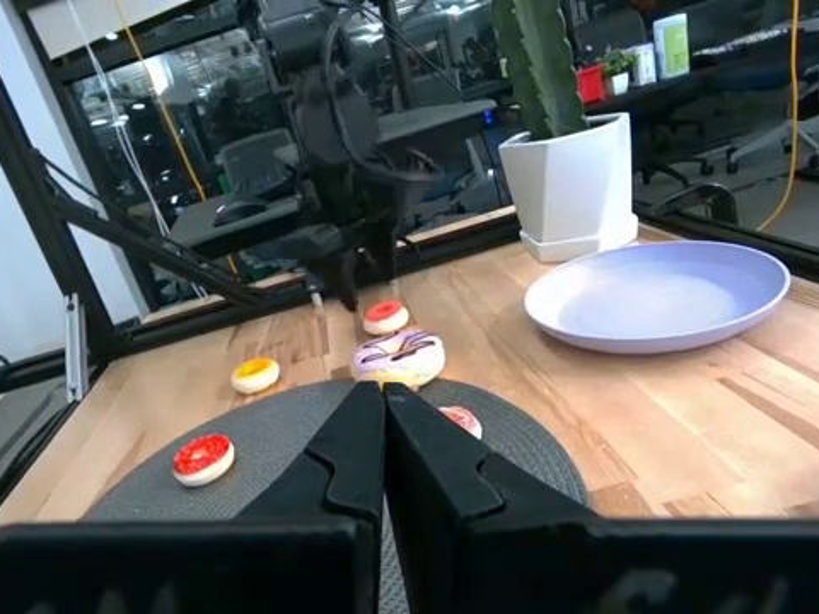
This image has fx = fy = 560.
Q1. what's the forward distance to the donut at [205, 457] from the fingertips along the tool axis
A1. 0.266 metres.

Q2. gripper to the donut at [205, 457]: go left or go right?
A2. It's left for the donut at [205, 457].

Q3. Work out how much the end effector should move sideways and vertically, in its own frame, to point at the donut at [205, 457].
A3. Go 0.111 metres left and 0.203 metres down.

